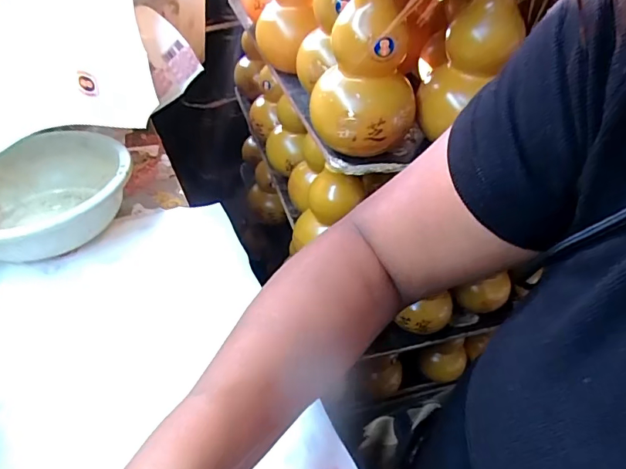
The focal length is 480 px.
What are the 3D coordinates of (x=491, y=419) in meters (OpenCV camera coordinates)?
(0.085, 0.088, 0.224)

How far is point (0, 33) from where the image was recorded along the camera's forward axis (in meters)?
0.487

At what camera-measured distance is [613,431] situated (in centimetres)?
17.3

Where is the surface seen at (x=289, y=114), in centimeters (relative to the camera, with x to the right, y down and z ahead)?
(-3.4, -17.3, 70.3)

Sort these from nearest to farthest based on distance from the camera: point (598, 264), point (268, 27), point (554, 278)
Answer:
point (598, 264) → point (554, 278) → point (268, 27)

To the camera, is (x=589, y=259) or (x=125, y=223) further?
(x=125, y=223)

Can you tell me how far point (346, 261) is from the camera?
287mm

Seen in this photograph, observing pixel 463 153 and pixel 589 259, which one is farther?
pixel 463 153

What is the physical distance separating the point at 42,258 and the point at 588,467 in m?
0.476

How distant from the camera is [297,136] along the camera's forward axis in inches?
28.60

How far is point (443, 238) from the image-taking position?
0.259 meters

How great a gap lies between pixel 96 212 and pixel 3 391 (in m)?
0.173

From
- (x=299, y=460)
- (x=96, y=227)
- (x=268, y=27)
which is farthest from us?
(x=268, y=27)

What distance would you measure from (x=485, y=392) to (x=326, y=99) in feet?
0.998

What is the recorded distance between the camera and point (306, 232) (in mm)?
590

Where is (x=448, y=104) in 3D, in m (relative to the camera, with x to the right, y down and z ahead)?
(0.131, -0.125, 0.471)

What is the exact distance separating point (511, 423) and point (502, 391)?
0.049 ft

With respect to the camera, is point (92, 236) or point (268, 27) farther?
point (268, 27)

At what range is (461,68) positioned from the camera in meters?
0.452

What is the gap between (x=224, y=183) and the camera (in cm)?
141.1

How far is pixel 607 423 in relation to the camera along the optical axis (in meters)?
0.175

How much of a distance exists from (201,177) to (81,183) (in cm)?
81.5

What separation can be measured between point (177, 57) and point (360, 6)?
300 millimetres
